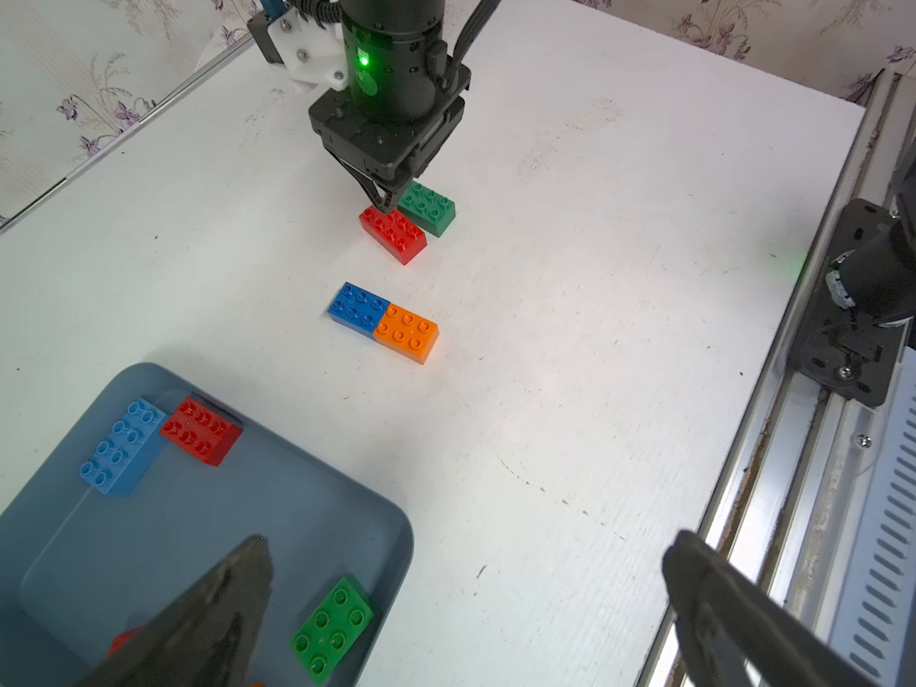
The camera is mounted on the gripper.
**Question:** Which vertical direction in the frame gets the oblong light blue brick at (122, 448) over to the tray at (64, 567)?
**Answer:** down

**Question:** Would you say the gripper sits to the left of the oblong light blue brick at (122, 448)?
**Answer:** no

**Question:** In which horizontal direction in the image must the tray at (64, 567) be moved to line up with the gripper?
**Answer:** right

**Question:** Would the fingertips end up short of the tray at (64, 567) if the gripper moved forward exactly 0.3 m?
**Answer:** no

